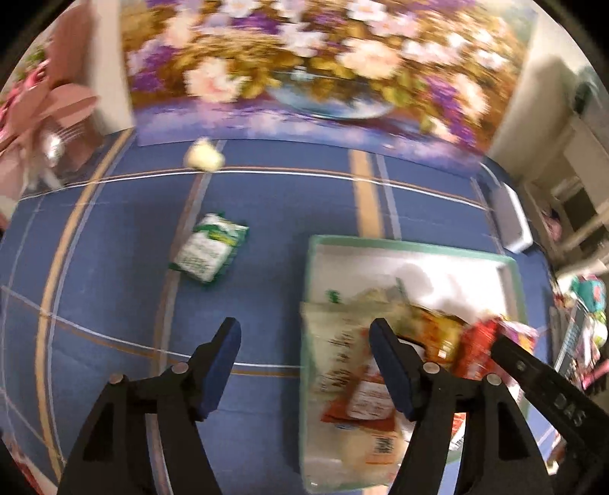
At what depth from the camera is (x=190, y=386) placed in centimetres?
6.7

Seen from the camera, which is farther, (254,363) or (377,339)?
(254,363)

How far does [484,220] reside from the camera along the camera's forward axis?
0.960ft

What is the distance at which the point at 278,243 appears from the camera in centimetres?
24.1

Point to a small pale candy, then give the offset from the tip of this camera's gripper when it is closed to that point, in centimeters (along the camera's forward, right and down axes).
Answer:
(203, 154), offset (11.9, -12.4, -16.6)

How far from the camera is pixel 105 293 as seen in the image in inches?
7.71

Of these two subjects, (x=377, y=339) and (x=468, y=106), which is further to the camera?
(x=468, y=106)

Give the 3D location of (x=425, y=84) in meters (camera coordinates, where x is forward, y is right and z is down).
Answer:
(0.213, 0.162, -0.235)

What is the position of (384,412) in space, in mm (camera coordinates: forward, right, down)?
(142, 61, 114)

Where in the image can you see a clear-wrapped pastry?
(369,449)

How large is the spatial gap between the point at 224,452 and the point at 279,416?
0.221 ft

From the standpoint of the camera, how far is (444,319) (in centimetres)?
16.2

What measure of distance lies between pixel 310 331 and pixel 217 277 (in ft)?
0.322

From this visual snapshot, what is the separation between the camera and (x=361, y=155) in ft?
1.019

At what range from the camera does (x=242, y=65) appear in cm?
21.0

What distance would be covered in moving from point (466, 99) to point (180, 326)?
46.1 centimetres

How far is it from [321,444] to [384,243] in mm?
195

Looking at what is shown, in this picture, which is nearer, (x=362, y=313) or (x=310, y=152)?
(x=362, y=313)

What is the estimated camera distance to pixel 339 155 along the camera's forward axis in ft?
1.003
